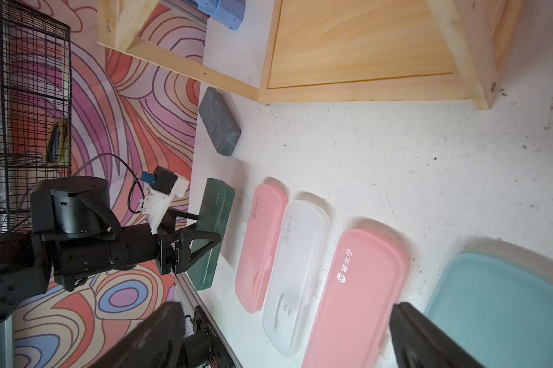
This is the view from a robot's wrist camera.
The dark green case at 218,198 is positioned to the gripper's left.
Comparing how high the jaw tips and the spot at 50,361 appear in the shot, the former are higher.
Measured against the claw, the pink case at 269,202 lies left.
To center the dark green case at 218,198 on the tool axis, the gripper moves 6 inches left and 4 inches down.
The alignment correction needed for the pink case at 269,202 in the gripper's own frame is 1 inch left and 4 inches down.
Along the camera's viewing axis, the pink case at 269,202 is 14 inches out.
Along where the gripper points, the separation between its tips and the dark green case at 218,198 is 12 inches.
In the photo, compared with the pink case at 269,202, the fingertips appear lower.
